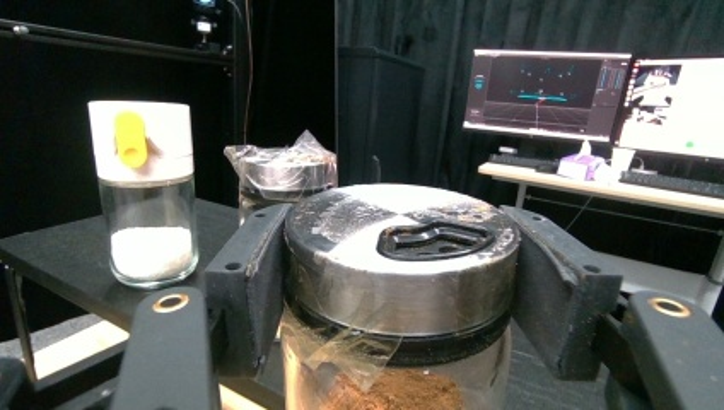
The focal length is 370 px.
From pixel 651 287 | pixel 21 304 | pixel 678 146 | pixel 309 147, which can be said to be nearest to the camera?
pixel 309 147

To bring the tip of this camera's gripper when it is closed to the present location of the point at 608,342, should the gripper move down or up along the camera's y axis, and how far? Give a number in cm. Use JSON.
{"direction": "down", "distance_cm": 1.8}

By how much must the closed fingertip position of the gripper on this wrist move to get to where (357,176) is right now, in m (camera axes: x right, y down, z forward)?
(-0.025, -0.128, 1.509)

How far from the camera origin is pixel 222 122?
4.897ft

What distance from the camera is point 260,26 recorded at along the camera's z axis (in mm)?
1411

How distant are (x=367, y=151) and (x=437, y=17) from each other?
3.106 feet

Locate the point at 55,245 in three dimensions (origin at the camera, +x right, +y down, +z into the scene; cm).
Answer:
(-27.2, 3.6, 32.7)

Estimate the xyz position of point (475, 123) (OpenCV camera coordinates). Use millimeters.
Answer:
(526, -373, 1708)

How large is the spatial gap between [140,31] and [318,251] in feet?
4.54

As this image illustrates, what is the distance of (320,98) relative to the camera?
1.45m

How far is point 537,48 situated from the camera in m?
1.76

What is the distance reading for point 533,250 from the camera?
3.17 inches

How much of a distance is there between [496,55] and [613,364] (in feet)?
5.85

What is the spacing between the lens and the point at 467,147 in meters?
2.02

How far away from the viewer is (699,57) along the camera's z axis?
1.34 meters

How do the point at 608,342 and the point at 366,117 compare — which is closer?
the point at 608,342

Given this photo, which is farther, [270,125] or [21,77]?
[270,125]

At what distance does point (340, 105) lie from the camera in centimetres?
157.3

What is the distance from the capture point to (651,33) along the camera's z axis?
5.101 ft

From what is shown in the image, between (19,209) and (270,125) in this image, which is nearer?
(19,209)

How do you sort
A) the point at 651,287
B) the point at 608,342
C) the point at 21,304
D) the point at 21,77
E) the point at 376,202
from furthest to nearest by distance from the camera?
the point at 651,287
the point at 21,77
the point at 21,304
the point at 376,202
the point at 608,342

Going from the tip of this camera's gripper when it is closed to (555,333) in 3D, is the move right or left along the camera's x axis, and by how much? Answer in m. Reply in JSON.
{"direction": "right", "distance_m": 0.029}

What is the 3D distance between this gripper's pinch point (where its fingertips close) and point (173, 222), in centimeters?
20.3

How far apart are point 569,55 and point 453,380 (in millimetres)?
1785

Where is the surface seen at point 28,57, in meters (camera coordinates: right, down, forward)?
(-0.839, -0.372, 0.929)

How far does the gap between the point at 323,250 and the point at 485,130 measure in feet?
5.78

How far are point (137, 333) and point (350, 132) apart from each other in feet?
5.13
